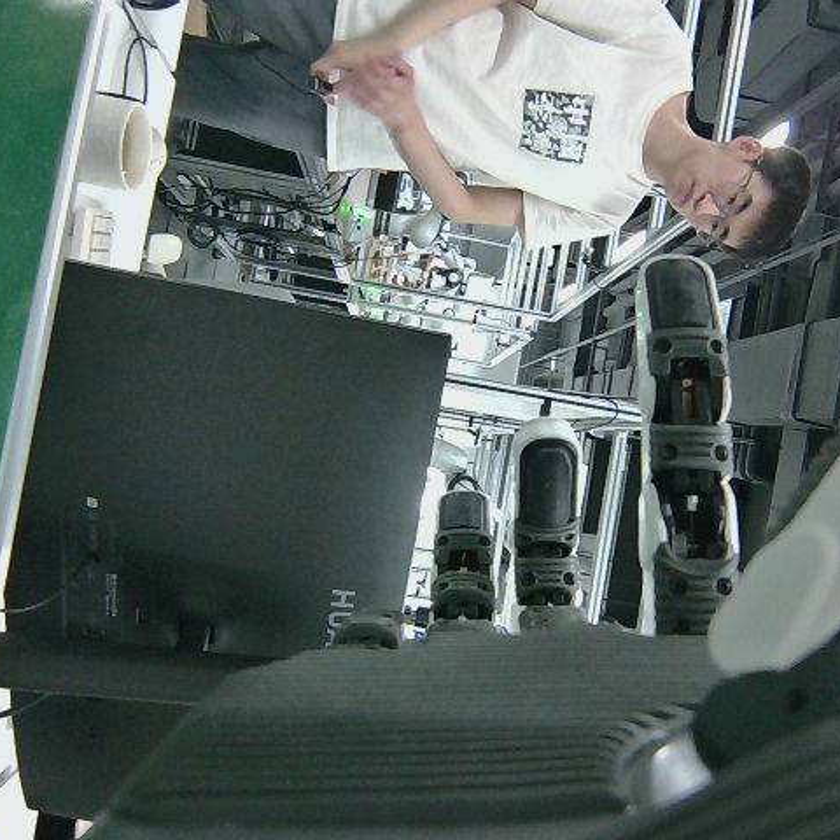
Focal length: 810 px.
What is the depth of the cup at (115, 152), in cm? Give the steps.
Physical span ≈ 8.4 cm
Opposite edges: (109, 185), (126, 99)
Span in the image = √((126 - 109)² + (185 - 99)²) = 88 px
Distance from the camera = focal length × physical span / span in the image = 810 × 8.4 / 88 = 77.3 cm
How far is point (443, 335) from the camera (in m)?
0.573
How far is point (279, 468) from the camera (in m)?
0.603
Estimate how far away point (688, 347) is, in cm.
17.3
